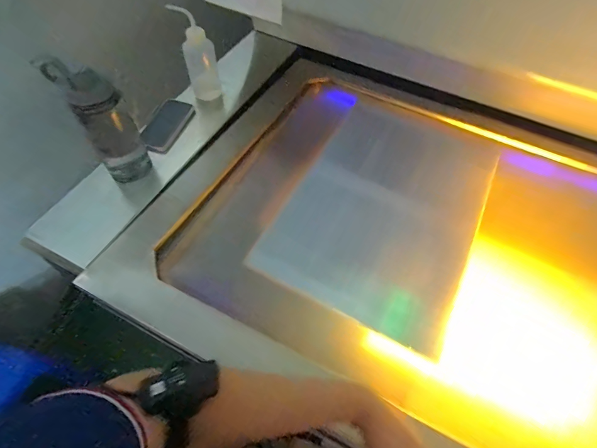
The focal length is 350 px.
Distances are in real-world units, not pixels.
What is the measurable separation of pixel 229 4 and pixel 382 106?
475 mm

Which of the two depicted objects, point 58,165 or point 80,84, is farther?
point 58,165

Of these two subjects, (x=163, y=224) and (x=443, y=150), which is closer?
(x=163, y=224)

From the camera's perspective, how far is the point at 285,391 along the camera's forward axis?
0.41 meters

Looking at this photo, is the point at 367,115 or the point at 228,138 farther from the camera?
the point at 367,115

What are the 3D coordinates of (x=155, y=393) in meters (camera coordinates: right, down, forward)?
(-0.133, 0.158, 0.337)

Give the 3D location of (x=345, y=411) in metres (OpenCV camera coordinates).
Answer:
(0.055, 0.220, 0.418)

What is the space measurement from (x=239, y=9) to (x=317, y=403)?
0.84 meters

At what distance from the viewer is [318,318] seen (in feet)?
2.30

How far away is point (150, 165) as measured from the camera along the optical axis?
79.5 centimetres

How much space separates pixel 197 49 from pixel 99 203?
0.44m

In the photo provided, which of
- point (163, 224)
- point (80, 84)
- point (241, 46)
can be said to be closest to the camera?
point (80, 84)

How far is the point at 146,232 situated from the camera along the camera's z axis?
0.68 meters

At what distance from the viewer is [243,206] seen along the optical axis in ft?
2.87

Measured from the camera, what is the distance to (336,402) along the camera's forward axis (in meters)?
0.42

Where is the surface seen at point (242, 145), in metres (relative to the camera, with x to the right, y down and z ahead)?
(-0.132, -0.187, 0.834)

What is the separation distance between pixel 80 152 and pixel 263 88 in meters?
0.49

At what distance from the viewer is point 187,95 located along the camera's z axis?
920 mm

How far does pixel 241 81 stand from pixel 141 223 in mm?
648

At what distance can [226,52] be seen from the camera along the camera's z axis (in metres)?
1.05

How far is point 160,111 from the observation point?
88.2cm

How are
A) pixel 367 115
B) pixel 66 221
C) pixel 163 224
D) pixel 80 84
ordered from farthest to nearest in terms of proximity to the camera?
pixel 367 115, pixel 66 221, pixel 163 224, pixel 80 84

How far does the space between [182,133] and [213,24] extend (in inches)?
14.02
